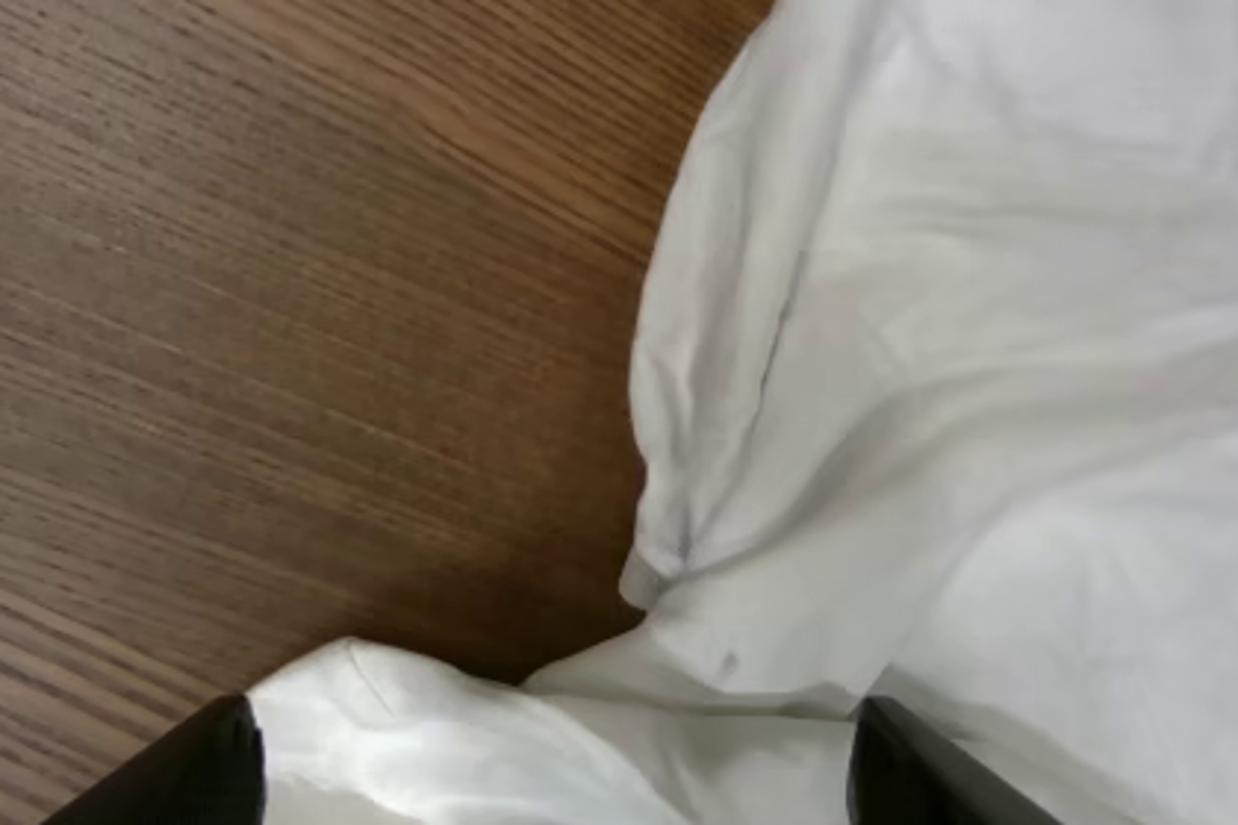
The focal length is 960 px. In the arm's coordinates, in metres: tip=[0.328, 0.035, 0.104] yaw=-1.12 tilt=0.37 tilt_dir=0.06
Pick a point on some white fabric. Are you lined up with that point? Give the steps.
White fabric: pixel (1071, 387)
Going straight down, the gripper lands at: (483, 496)
Error right in the picture ≈ 0.140 m
Error up in the picture ≈ 0.025 m
Picture right, in the arm's axes = (cos(yaw), sin(yaw)) = (cos(-1.12), sin(-1.12)) = (0.436, -0.900)
Picture up, in the arm's axes = (-sin(yaw), cos(yaw)) = (0.900, 0.436)
Move = error right * picture right + error up * picture up = 0.140 * (0.436, -0.900) + 0.025 * (0.900, 0.436) = (0.084, -0.115) m
Target = tip + move = (0.328, 0.035) + (0.084, -0.115) = (0.412, -0.080) m
Length of the move = sqrt(0.084^2 + (-0.115)^2) = 0.142 m
Lined up (within 0.02 m)? 0.142 >= 0.02, so no
